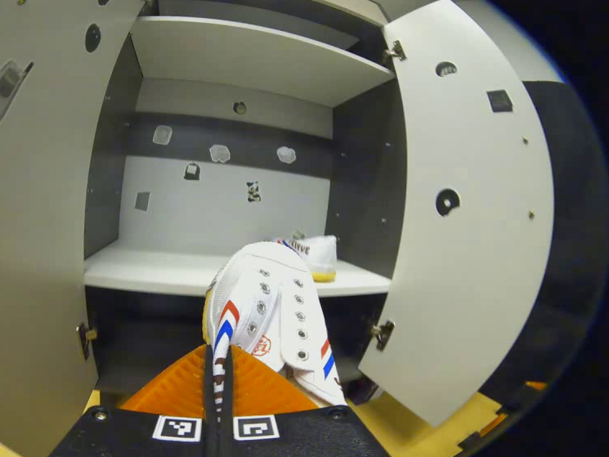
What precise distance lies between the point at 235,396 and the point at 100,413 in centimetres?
5.2

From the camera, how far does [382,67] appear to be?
411mm

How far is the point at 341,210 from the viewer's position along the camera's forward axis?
61.7 centimetres

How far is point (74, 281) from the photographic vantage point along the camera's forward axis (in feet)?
0.63

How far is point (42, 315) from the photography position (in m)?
0.12

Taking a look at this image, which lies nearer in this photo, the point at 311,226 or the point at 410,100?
the point at 410,100

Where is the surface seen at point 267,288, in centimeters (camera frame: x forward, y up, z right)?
(16.9, -4.6, -2.3)

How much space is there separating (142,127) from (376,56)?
21.74 inches

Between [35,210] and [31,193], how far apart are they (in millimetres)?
18

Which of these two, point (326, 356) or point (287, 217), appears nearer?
point (326, 356)

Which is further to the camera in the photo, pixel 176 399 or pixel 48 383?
pixel 48 383

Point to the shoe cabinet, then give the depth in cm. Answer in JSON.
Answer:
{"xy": [235, 55], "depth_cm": 39.2}

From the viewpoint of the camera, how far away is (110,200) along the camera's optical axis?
376 mm

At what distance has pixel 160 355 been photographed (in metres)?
0.34

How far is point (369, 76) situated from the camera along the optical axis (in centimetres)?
44.6

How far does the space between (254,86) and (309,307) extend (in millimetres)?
590

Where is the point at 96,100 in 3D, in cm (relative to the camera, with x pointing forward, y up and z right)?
(18.8, 17.1, -21.4)

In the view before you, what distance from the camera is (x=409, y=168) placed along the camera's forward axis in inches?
15.67
